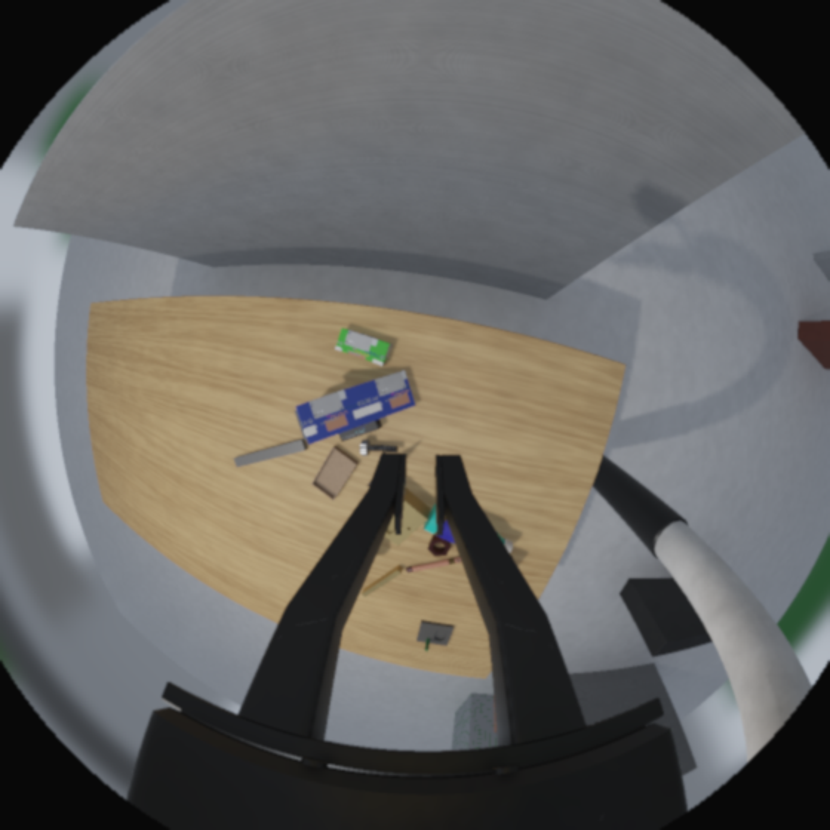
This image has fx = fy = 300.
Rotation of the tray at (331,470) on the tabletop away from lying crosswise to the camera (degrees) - 56 deg
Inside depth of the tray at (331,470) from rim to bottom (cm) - 1.0 cm
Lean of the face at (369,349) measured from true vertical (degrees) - 90 deg
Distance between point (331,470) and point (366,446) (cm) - 8.5 cm
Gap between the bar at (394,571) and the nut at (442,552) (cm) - 7.0 cm
